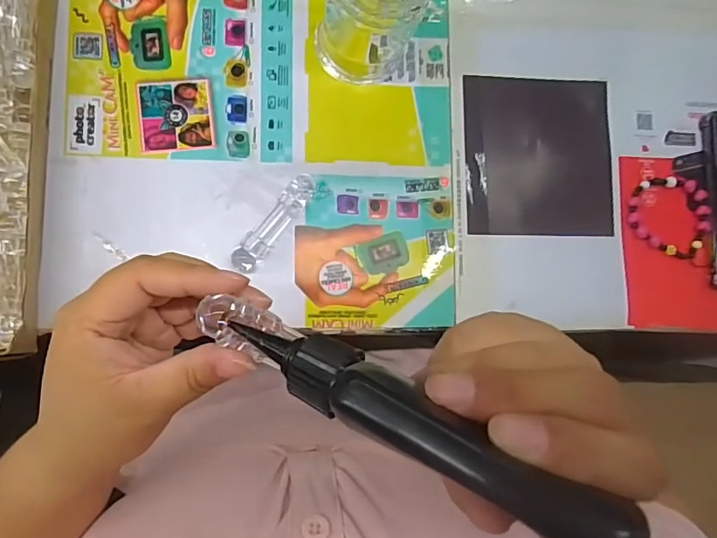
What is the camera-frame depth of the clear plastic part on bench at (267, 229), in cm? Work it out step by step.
Edges: (312, 177), (235, 270)
True size across the line of sight ≈ 10.0 cm
Apparent size = √((312 − 235)² + (270 − 177)²) = 121 px
Focal length ≈ 500 px
Depth = focal length × true size / apparent size = 500 × 10.0 / 121 = 41.3 cm
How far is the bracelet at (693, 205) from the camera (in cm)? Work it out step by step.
Edges: (625, 219), (709, 219)
True size across the line of sight ≈ 7.7 cm
Apparent size = 709 − 625 = 84 px
Depth = focal length × true size / apparent size = 500 × 7.7 / 84 = 45.8 cm
